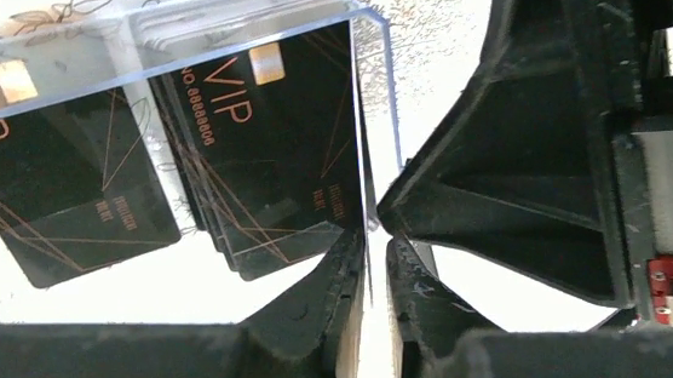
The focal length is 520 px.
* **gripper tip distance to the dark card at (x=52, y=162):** 11.1 centimeters
